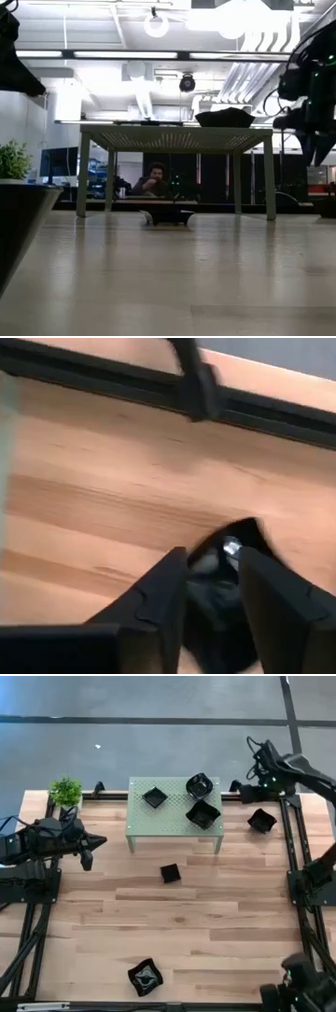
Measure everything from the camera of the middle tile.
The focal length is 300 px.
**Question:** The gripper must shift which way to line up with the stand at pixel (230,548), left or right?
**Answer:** right

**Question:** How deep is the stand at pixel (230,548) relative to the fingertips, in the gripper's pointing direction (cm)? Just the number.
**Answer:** 9.7

